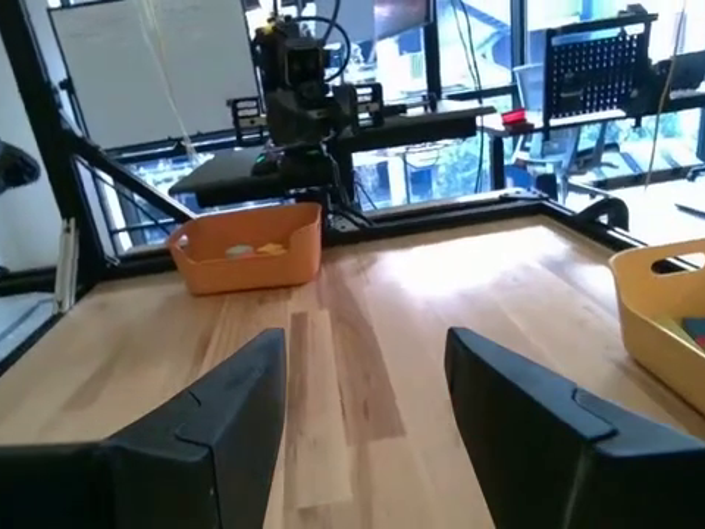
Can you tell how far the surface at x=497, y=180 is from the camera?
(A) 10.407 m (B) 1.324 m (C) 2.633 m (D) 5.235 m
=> C
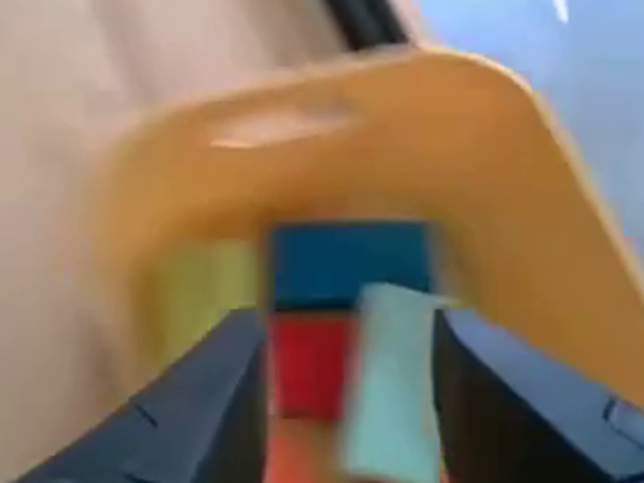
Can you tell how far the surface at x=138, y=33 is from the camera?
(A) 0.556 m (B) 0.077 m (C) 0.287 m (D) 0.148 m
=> C
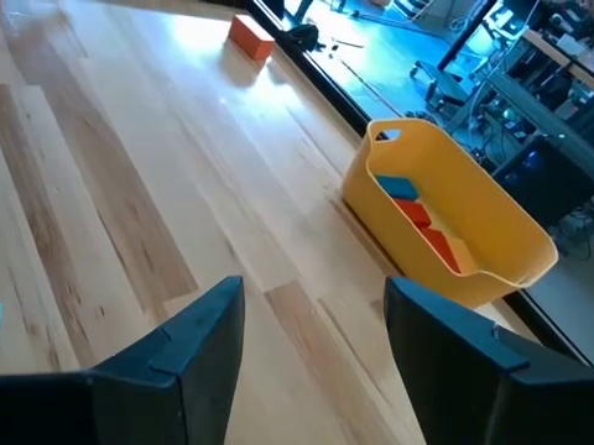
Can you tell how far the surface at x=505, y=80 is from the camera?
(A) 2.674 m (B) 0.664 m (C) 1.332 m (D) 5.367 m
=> A
